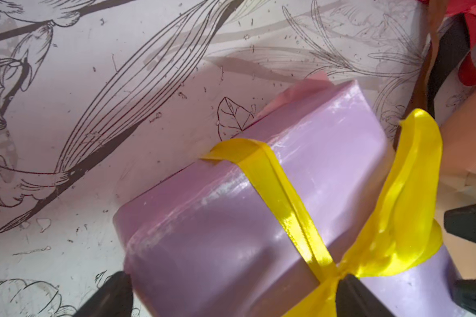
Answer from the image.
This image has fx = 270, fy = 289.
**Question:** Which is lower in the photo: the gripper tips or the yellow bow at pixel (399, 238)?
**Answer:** In the photo, the gripper tips appear lower than the yellow bow at pixel (399, 238).

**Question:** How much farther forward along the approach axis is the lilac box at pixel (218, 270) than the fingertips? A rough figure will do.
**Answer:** Something like 1 cm.

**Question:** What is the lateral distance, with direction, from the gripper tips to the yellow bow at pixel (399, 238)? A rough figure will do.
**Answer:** About 7 cm right, I think.

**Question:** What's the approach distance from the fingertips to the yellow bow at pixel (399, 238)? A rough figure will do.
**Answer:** 3 cm along the approach axis.

